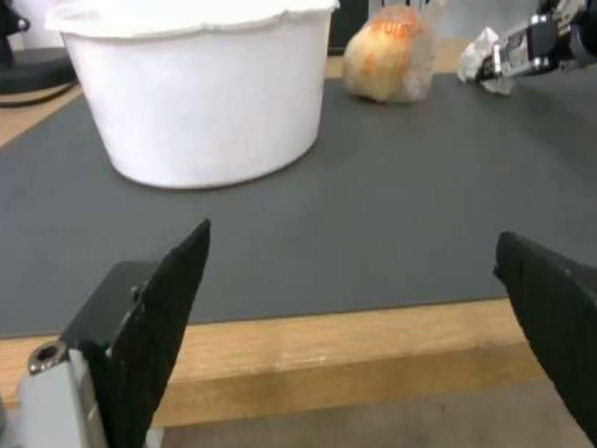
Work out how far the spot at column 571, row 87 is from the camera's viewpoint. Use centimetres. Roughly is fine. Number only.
45

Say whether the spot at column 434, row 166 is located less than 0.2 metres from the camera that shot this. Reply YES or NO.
NO

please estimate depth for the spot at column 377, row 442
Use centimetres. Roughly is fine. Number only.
102

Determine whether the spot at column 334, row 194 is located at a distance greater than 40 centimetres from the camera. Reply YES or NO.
NO

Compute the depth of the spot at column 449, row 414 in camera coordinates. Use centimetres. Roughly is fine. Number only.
107

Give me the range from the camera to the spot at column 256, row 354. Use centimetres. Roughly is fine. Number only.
17

